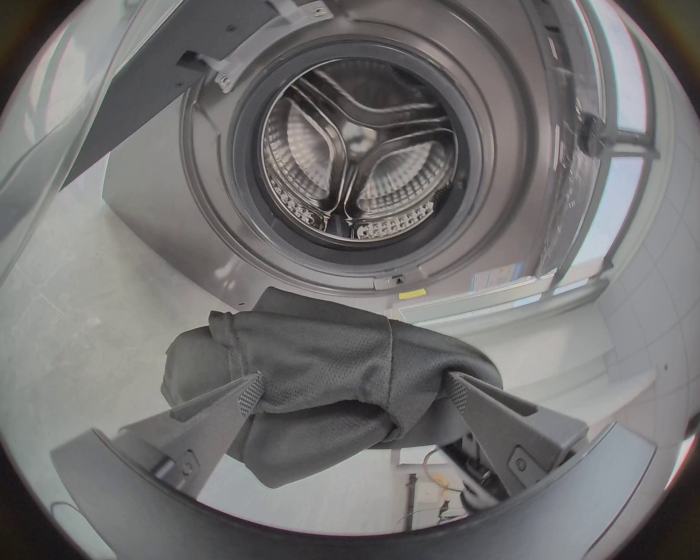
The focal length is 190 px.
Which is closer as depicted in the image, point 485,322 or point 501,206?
point 501,206

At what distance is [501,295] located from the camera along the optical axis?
1636 mm

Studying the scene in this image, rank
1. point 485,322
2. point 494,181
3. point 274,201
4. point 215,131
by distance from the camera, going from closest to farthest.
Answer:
point 215,131 → point 494,181 → point 274,201 → point 485,322

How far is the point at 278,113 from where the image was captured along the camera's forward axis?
0.34 metres

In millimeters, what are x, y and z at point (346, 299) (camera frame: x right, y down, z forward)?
(-8, 43, 404)

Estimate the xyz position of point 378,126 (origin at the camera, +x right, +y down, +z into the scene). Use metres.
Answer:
(0.065, -0.349, 0.356)

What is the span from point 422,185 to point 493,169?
30.9 centimetres

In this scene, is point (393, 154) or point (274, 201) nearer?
point (274, 201)

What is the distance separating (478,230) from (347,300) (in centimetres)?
28.1

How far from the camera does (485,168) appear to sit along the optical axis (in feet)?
0.58

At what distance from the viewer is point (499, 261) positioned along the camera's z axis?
282 mm

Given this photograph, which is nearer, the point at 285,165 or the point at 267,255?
the point at 267,255

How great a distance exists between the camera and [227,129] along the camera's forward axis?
0.15 m

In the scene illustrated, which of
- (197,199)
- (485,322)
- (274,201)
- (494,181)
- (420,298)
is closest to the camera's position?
(494,181)

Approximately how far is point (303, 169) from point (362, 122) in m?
0.20

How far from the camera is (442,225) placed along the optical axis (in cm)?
25.6

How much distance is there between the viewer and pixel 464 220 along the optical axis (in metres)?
0.24

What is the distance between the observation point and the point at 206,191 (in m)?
0.21

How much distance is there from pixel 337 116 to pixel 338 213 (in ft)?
0.91

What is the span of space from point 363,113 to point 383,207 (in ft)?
0.87

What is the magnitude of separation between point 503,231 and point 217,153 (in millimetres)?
411

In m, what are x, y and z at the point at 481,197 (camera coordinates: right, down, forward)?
(0.175, -0.110, 0.209)

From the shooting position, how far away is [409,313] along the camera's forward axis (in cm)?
203.0
